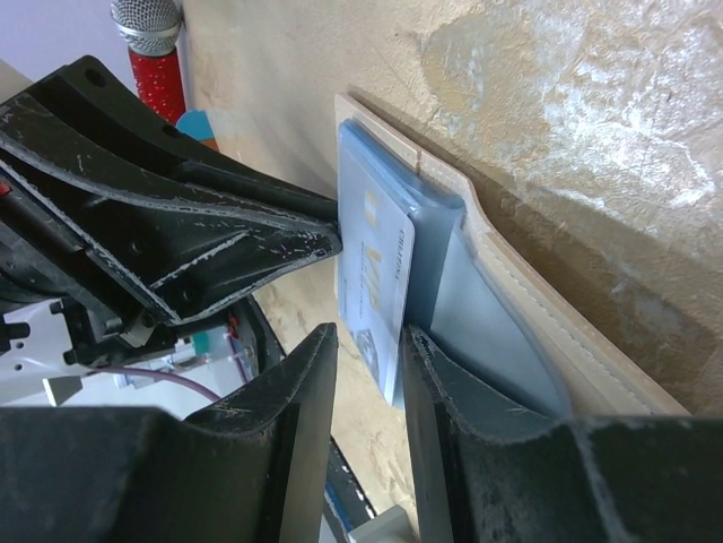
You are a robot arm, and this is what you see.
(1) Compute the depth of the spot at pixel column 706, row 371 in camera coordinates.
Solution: approx. 84 mm
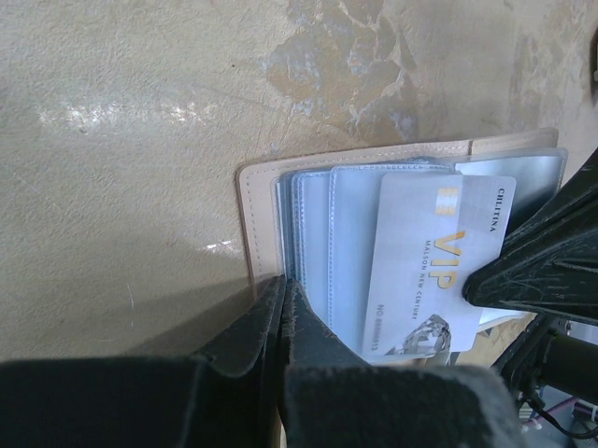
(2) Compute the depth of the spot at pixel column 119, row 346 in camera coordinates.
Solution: approx. 115 mm
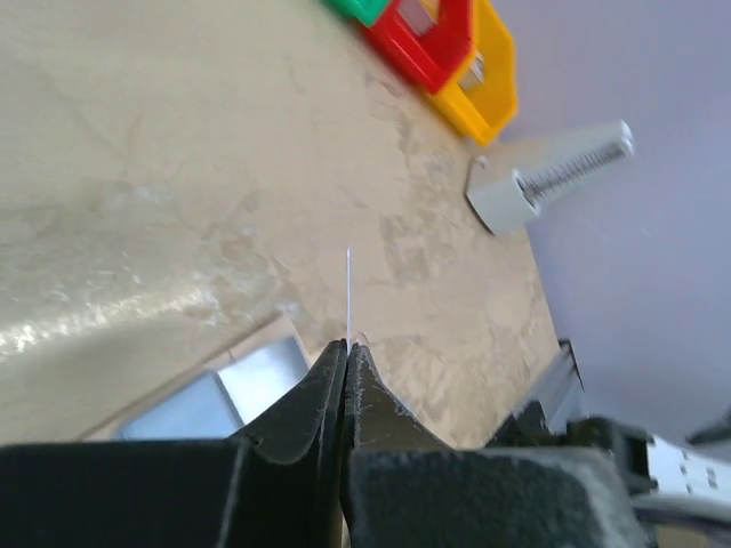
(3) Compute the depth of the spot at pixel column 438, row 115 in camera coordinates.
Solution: approx. 602 mm
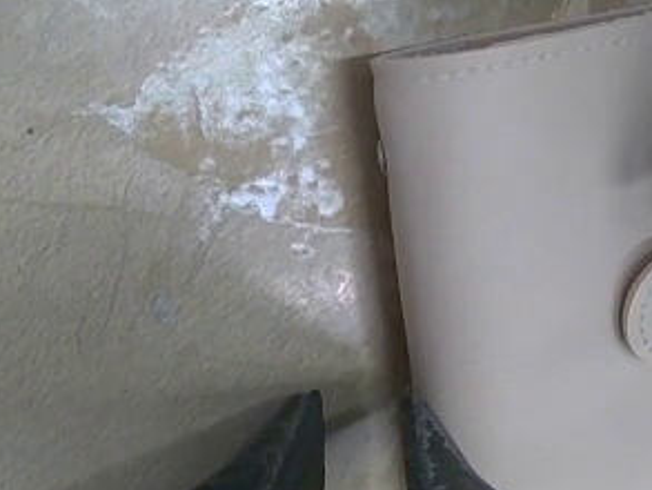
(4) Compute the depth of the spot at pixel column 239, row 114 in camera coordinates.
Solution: approx. 135 mm
